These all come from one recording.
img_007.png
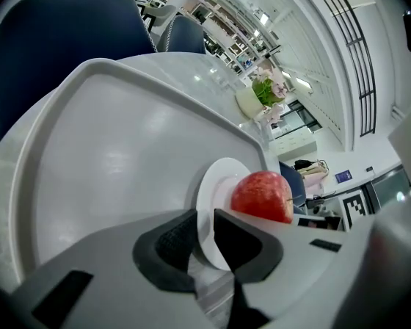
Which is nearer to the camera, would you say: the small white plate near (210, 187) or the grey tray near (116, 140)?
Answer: The grey tray.
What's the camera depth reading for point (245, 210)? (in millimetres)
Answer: 124 millimetres.
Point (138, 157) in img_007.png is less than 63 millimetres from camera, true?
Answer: Nope.
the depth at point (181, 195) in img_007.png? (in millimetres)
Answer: 114 millimetres.
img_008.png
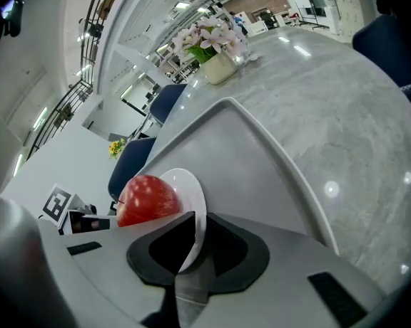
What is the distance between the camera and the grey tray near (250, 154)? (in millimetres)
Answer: 121 millimetres.
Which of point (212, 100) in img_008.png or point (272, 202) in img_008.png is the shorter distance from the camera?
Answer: Point (272, 202) in img_008.png.
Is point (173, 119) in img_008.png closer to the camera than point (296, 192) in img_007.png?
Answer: Yep.
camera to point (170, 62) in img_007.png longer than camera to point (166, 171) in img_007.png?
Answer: Yep.
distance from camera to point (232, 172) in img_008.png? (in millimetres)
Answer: 127 millimetres.
